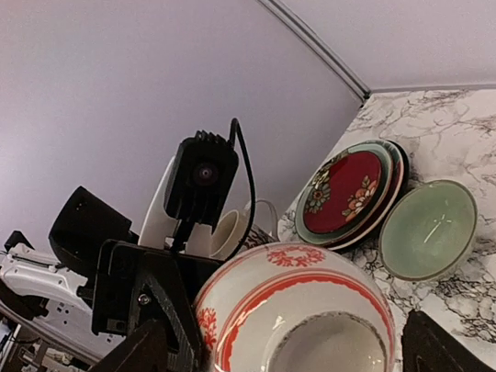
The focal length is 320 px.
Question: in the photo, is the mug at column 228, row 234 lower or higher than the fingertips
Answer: higher

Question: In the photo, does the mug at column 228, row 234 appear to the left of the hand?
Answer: yes

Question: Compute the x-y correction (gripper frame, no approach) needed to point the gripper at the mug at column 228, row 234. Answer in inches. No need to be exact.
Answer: left by 3 in, down by 9 in

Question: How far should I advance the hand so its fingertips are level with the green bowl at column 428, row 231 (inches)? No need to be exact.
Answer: approximately 8 in

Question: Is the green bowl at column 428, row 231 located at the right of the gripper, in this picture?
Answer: yes

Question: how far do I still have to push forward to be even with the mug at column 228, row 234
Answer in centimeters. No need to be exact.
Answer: approximately 37 cm

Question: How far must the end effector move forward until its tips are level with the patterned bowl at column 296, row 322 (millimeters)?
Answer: approximately 11 mm

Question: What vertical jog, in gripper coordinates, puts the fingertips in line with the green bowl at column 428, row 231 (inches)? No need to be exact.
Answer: down by 4 in

